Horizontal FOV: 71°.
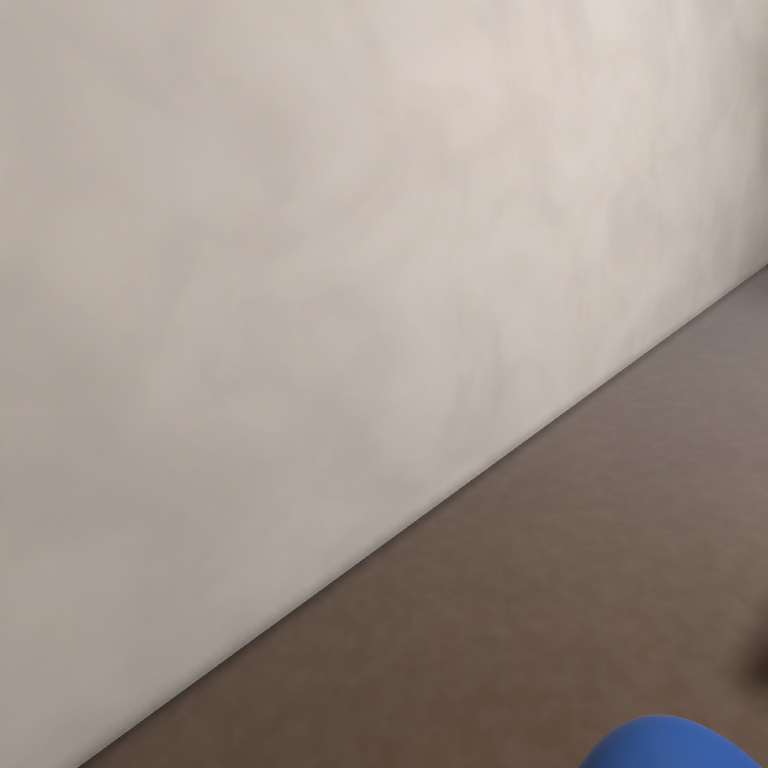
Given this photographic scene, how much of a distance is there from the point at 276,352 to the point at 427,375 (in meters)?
0.456

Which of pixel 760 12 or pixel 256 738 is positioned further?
pixel 760 12

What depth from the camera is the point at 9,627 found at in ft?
2.927

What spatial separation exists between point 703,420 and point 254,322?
1.428 metres

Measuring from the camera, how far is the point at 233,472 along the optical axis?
3.629 ft

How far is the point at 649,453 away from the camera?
1589 mm

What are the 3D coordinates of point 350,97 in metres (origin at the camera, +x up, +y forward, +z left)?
(0.595, 1.120, 0.070)

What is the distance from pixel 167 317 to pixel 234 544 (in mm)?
495

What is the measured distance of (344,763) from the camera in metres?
0.928

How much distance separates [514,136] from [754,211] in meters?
1.999

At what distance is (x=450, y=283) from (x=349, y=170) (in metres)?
0.409

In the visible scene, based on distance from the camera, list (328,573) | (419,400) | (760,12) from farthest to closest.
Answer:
(760,12) > (419,400) > (328,573)

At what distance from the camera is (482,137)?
1390 mm

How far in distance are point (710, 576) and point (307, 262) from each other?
3.546ft

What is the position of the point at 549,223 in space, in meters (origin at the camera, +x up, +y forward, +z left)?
(0.489, 1.643, -0.504)

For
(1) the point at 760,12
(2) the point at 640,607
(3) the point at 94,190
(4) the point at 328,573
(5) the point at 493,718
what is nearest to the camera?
(3) the point at 94,190

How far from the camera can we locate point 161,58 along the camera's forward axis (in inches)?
34.67

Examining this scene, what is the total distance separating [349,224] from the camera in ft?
3.859

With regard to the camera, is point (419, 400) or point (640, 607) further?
point (419, 400)

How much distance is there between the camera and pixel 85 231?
85.7 cm

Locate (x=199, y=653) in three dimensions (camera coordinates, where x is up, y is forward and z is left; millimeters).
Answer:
(-566, 1134, 388)

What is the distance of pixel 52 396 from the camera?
0.870 meters

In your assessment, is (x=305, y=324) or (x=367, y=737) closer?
(x=367, y=737)
